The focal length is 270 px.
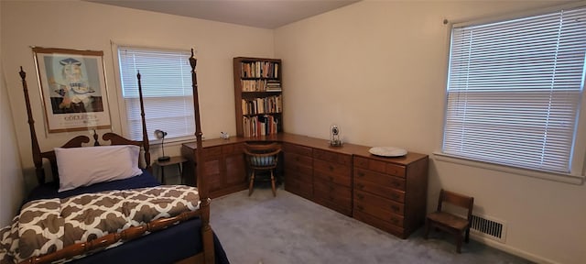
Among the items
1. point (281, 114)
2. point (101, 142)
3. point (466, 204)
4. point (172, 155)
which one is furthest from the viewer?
point (281, 114)

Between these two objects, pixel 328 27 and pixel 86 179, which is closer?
pixel 86 179

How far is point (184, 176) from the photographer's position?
3.68m

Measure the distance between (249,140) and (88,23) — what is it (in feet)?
7.33

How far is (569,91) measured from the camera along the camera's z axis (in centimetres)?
188

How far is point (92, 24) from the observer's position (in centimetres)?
290

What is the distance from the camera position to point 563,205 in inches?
77.5

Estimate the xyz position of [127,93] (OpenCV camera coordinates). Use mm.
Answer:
(-1991, -469, 3209)

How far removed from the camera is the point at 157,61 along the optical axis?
11.1ft

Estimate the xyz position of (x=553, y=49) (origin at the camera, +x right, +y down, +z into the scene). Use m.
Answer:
(1.88, -0.59, 1.92)

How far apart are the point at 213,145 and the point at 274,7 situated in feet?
6.12

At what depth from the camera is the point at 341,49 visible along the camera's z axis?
3326mm

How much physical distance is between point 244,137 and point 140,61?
165 cm

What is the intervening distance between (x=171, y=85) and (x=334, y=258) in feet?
9.50

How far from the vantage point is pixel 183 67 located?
3.61 meters

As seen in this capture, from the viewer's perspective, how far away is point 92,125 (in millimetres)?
3000

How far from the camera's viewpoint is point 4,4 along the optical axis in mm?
2467

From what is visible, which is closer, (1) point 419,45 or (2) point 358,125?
(1) point 419,45

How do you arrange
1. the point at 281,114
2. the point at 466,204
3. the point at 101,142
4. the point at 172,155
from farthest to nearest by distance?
the point at 281,114 → the point at 172,155 → the point at 101,142 → the point at 466,204

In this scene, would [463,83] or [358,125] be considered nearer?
[463,83]

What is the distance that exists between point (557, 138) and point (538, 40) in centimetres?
74

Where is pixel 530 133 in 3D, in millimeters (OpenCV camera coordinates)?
(1850, 11, 2074)

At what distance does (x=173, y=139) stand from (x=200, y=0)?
1795 mm
